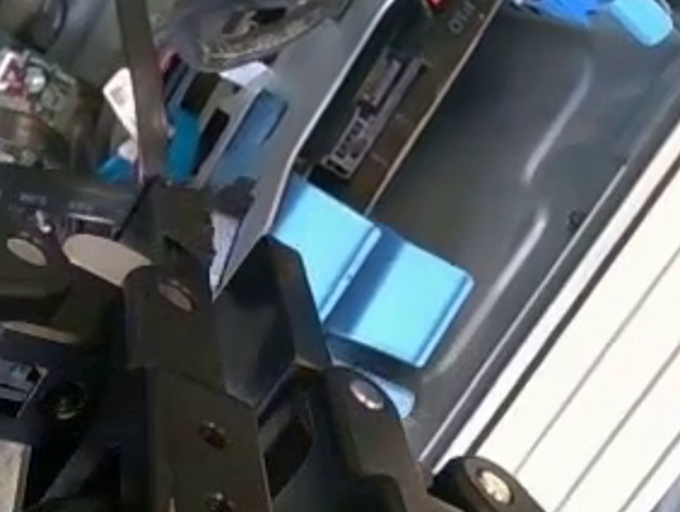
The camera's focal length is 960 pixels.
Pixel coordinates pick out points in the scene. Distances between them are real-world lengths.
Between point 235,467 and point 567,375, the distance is 40.5 centimeters.
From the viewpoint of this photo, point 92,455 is 9.6 centimeters away.
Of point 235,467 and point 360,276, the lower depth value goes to point 235,467.
